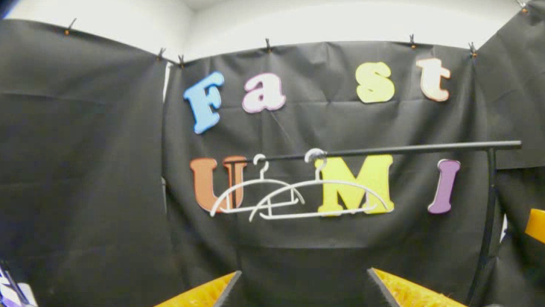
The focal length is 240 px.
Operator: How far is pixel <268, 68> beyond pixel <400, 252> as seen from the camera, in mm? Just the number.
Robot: 276
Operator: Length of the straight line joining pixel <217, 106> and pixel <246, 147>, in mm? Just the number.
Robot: 286
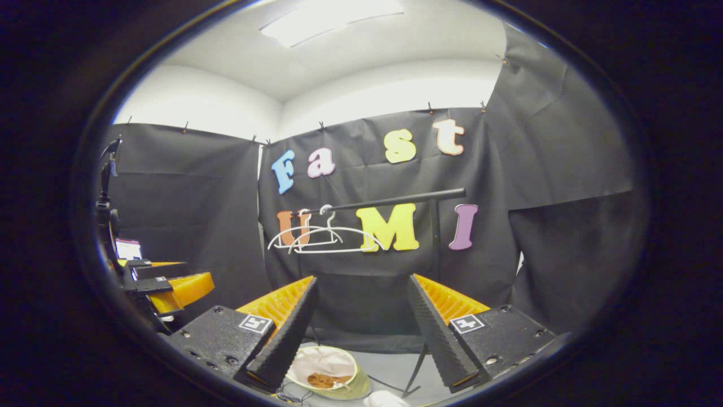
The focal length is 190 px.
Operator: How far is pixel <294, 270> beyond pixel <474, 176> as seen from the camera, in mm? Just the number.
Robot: 219
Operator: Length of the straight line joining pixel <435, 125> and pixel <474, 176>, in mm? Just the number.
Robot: 457
